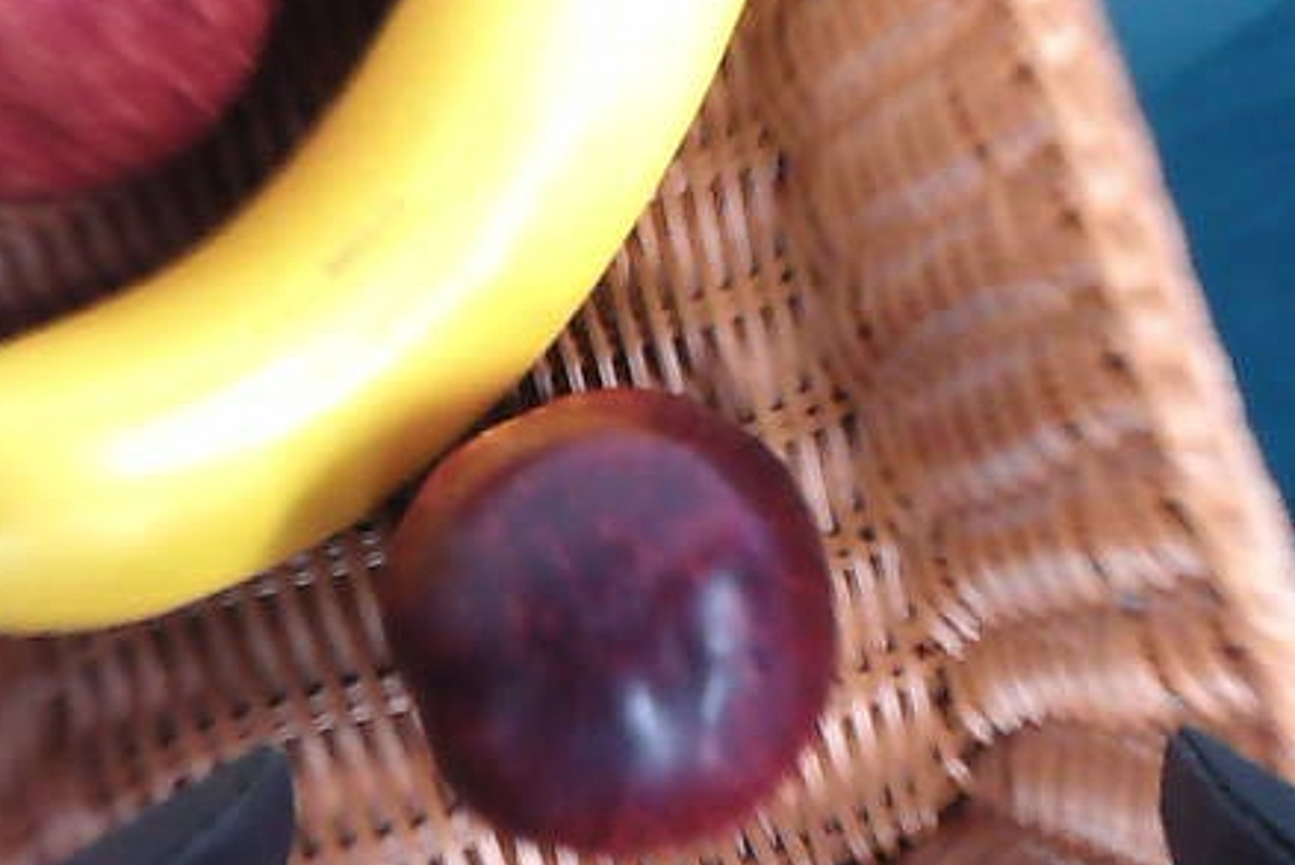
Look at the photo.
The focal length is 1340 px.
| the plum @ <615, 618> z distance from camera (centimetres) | 15.3 |
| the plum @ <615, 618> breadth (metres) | 0.054 |
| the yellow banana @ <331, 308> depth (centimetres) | 16.8 |
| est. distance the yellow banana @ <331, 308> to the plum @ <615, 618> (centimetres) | 5.5 |
